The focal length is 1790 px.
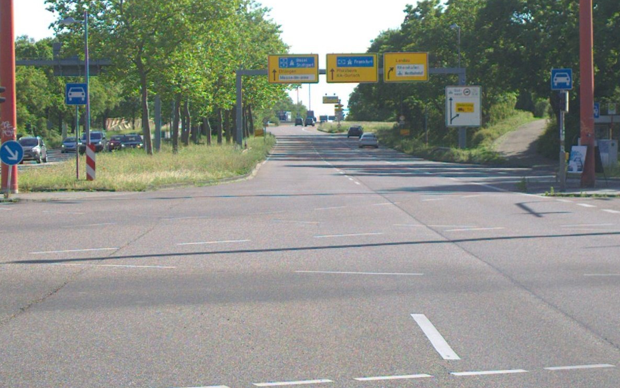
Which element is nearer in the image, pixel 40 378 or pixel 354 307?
pixel 40 378

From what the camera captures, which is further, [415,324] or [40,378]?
[415,324]

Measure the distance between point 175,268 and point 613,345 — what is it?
7951 millimetres

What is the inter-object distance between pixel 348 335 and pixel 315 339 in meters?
0.33

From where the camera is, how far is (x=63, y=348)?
514 inches

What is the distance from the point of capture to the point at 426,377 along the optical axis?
11.8 metres

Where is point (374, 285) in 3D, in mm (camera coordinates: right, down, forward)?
(662, 939, 18549)

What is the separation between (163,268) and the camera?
67.4 feet

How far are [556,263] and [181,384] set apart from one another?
10.8 meters

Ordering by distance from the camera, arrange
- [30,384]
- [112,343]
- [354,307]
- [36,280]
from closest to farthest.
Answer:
[30,384] → [112,343] → [354,307] → [36,280]

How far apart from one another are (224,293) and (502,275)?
150 inches

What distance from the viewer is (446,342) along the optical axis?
13.8m

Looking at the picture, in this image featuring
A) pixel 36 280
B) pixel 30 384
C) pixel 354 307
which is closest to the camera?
pixel 30 384

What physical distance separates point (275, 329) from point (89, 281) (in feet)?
15.9

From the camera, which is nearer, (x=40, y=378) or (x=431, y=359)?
(x=40, y=378)

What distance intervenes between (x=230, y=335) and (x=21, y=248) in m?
11.0

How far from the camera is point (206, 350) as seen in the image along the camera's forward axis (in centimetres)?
1318

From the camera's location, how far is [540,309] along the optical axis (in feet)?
53.2

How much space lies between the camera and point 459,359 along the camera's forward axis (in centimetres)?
1266

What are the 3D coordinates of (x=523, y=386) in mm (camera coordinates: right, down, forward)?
(1351, 1207, 11415)

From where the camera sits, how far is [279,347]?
13.3 m

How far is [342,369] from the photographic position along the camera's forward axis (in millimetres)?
12188

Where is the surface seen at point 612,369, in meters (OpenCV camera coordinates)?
(2.05, 1.19, 12.25)
